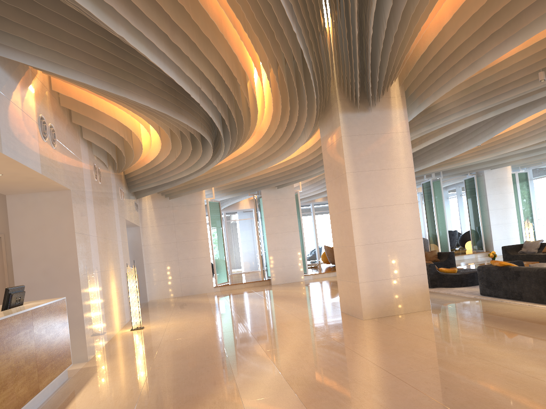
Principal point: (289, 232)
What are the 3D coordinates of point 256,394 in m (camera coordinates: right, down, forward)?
(-0.31, 1.57, 4.54)

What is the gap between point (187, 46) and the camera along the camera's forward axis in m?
5.42

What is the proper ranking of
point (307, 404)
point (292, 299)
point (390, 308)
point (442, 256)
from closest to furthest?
point (307, 404) < point (390, 308) < point (292, 299) < point (442, 256)

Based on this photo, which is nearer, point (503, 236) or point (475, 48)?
point (475, 48)

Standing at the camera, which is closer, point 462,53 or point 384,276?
point 462,53

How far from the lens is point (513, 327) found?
612cm

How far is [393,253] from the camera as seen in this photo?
26.6ft

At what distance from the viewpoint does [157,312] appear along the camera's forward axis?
494 inches

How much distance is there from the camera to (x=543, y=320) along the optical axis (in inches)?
249

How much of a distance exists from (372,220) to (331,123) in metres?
1.92

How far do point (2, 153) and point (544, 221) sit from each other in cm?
2045

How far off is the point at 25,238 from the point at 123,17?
404cm

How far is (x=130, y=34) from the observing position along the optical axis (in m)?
4.59

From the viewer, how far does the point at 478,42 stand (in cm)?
603

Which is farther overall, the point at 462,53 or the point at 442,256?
the point at 442,256

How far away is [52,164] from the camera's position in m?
6.30

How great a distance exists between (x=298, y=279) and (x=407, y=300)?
378 inches

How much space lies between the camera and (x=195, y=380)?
17.5 ft

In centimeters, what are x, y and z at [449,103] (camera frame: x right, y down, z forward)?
(311, -249, 919)

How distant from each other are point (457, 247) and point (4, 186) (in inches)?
877

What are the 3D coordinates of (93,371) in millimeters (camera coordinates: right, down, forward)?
(-2641, 1886, 6378)

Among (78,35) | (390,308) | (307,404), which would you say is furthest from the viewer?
(390,308)

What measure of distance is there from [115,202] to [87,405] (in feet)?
24.2
